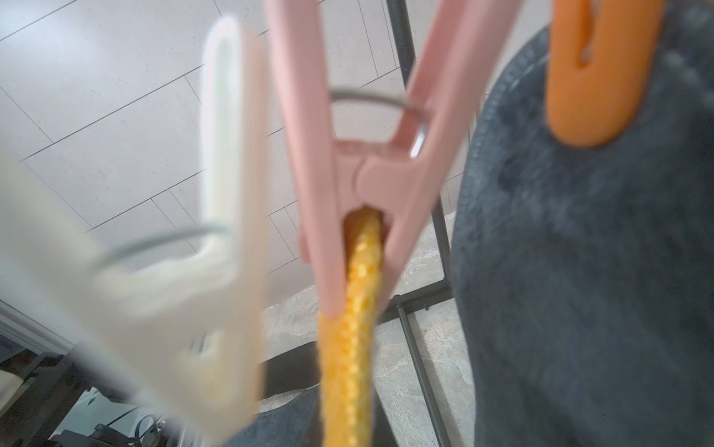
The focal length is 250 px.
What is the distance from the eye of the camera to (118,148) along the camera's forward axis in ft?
1.48

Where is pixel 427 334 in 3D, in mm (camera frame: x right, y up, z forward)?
(129, -145, 398)

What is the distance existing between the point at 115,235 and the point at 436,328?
644 mm

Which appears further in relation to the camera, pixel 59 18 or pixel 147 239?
pixel 147 239

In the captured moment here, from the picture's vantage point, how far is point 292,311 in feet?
1.83

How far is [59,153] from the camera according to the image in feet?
1.42

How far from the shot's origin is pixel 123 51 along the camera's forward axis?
396 millimetres

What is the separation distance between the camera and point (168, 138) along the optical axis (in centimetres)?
46.1

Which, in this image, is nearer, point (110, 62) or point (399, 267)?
point (399, 267)

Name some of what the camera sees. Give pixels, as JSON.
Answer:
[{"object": "dark grey insole", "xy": [580, 270]}, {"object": "pink clip", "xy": [347, 174]}, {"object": "cream clip", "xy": [216, 231]}, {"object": "orange clip", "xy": [602, 69]}]

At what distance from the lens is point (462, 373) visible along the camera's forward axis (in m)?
0.34

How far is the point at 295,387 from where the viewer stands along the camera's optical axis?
41.3cm

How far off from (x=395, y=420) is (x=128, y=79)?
1.917 feet

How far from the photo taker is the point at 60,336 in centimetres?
57.4

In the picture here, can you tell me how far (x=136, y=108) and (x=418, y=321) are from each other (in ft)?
1.94

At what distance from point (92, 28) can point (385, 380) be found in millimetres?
661

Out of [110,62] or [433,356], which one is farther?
[110,62]

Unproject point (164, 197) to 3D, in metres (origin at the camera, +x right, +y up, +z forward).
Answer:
(-0.366, 0.073, 0.503)
